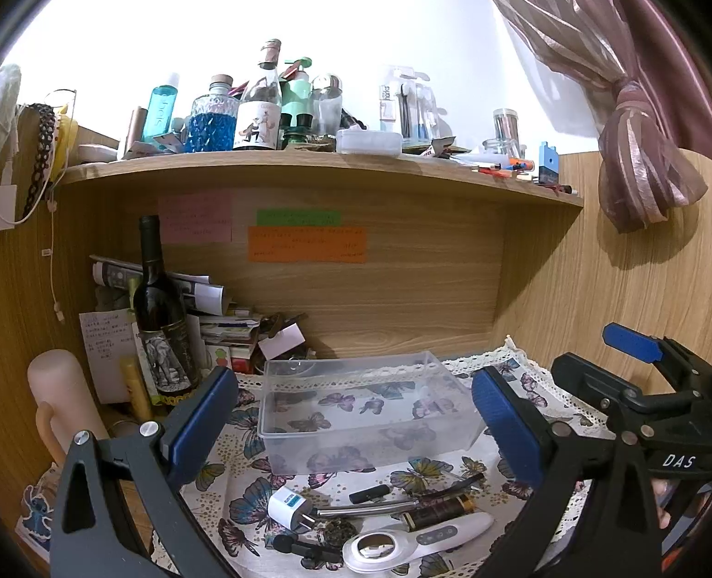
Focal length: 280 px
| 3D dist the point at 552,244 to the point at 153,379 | 69 cm. |
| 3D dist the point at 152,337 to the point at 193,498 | 19 cm. |
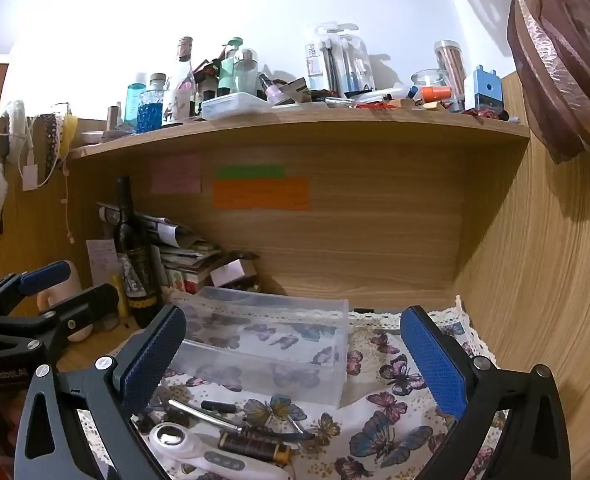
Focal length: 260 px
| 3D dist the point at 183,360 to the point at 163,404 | 7 cm. |
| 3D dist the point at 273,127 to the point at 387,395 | 37 cm. |
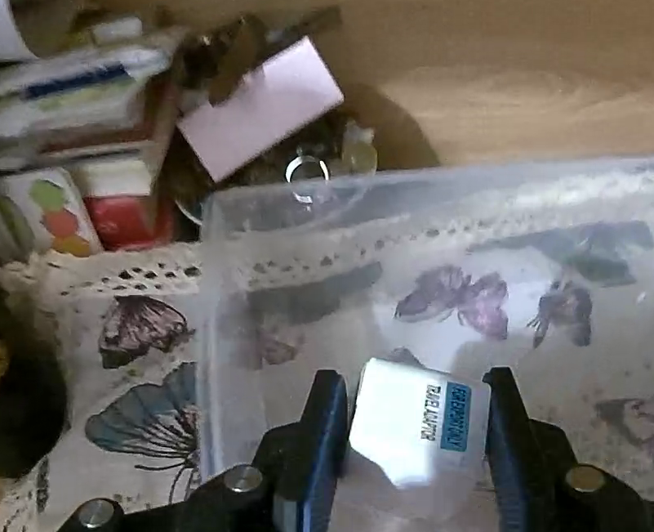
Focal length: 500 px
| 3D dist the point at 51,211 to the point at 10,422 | 9 cm. |
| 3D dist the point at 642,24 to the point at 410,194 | 24 cm. |
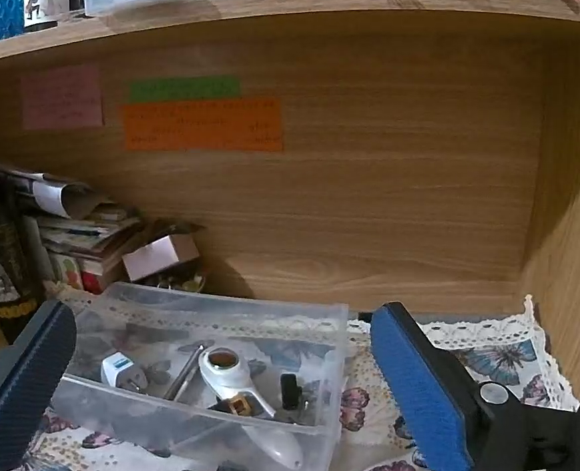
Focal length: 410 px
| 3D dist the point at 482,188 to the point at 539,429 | 44 cm. |
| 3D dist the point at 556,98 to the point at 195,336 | 49 cm. |
